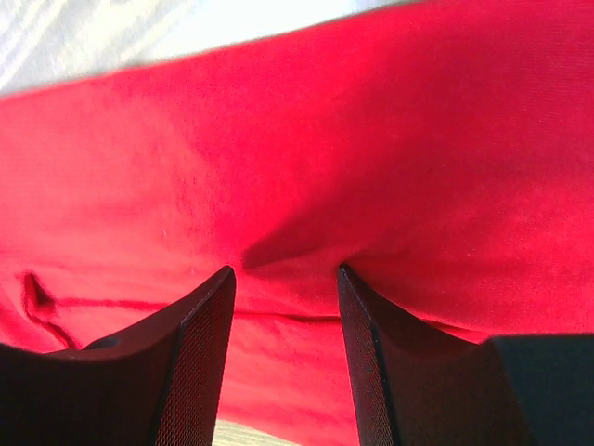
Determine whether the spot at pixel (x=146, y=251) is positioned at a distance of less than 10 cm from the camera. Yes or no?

no

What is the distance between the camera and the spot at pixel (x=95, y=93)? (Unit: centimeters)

14.4 cm

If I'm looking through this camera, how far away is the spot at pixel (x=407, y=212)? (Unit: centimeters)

12.0 cm

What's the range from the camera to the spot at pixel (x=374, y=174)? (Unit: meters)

0.118 m

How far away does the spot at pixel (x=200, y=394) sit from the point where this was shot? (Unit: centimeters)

9.9 cm

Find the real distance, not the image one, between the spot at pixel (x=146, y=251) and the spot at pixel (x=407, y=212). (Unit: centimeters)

13.2 cm

